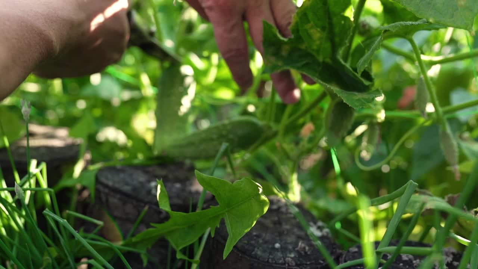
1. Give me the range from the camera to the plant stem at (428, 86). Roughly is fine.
Around 22 inches
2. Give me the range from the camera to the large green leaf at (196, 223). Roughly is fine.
Around 20 inches
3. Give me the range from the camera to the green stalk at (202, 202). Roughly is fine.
Around 21 inches
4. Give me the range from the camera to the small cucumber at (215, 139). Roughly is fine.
Around 27 inches
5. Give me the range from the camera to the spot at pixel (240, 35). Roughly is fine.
Around 24 inches
